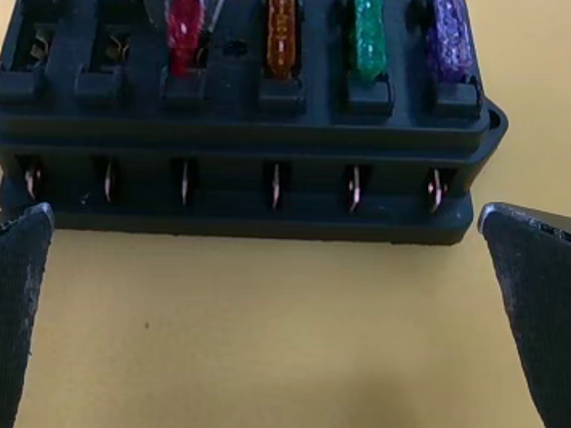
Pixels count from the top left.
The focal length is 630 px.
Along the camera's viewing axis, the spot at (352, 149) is 12.1cm out.
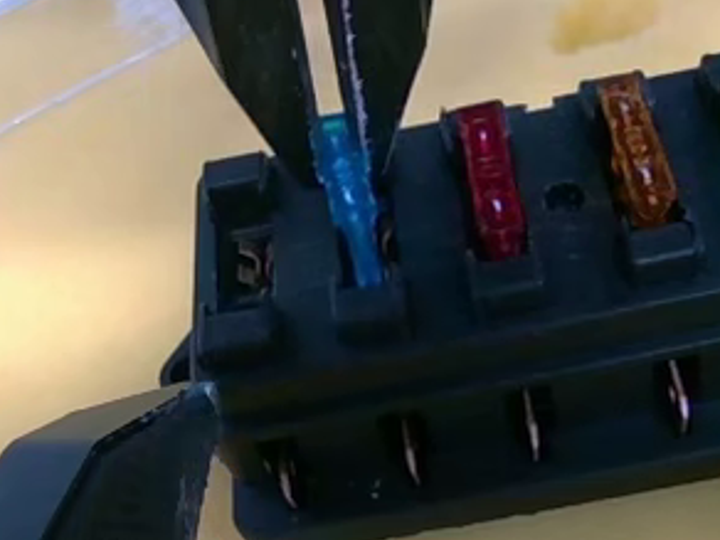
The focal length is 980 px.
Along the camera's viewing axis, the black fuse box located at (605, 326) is 11.3cm out.
